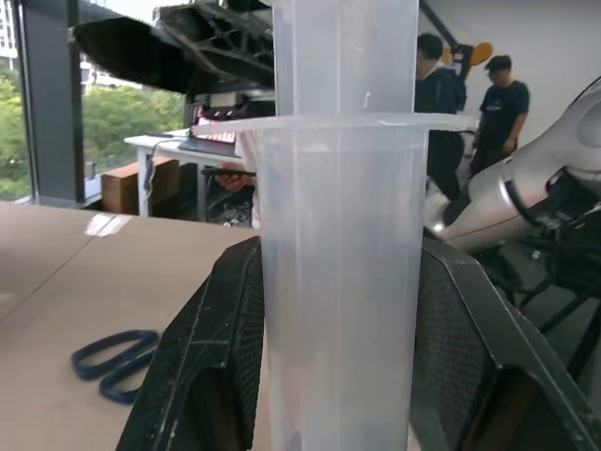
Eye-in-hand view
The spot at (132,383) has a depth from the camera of 12 in.
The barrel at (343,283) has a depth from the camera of 3 in.
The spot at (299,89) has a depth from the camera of 3 in.
